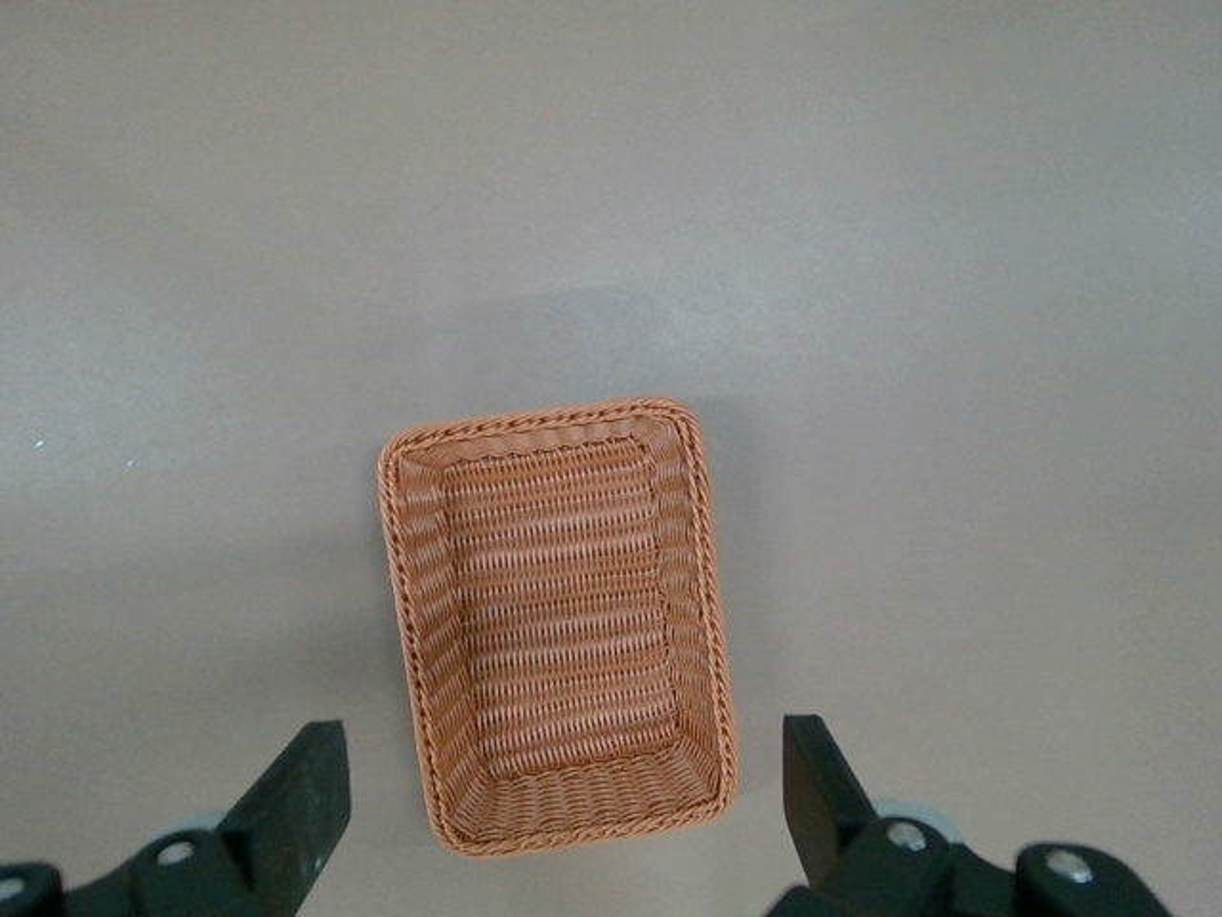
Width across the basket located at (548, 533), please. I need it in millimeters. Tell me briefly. To fit around the basket located at (548, 533), the fingers should spread 240 mm.
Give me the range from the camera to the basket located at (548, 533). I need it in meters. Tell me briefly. In camera coordinates, the basket located at (548, 533) has a depth of 0.611 m.
